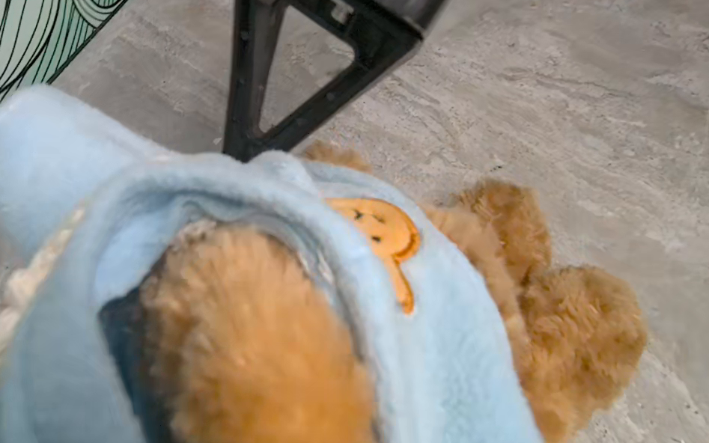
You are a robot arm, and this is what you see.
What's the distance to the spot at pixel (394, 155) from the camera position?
0.410 m
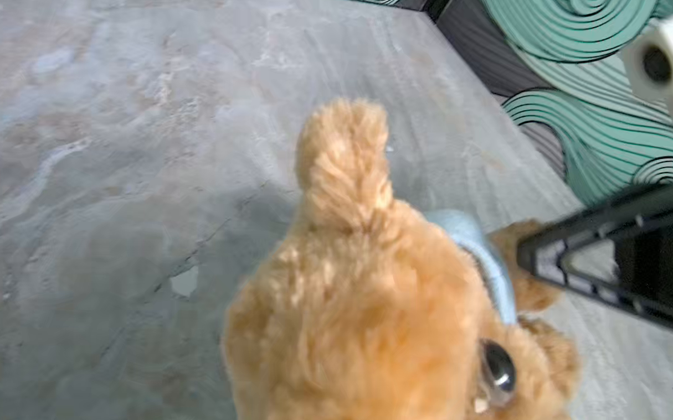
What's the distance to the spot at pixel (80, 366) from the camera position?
0.191 m
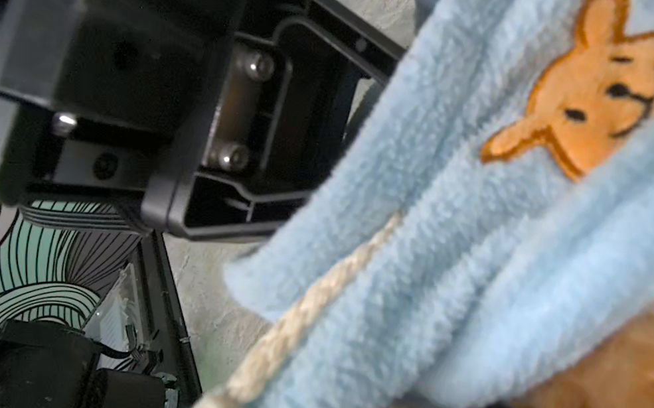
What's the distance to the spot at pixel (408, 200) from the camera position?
0.072 m
